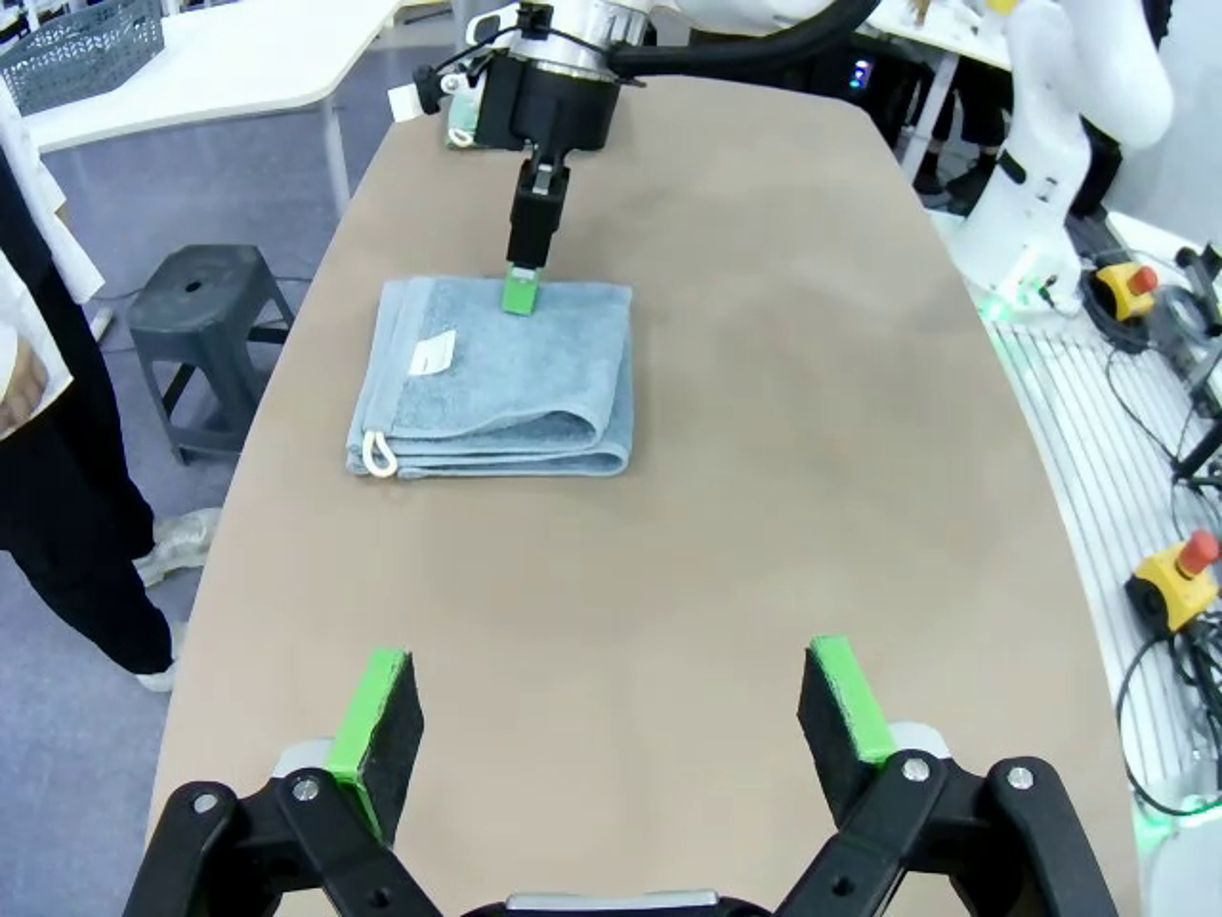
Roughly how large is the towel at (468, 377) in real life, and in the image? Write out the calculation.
Real size ≈ 18.9 cm
Edges: (365, 377), (631, 377)
Apparent size = 631 - 365 = 266 px
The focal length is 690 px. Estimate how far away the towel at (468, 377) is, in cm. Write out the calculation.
Distance from the camera = focal length * real size / apparent size = 690 * 18.9 / 266 = 49.0 cm
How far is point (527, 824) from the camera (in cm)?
31.8
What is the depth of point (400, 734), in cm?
11.7
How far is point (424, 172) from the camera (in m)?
0.64
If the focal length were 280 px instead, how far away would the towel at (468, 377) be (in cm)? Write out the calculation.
Distance from the camera = focal length * real size / apparent size = 280 * 18.9 / 266 = 19.9 cm
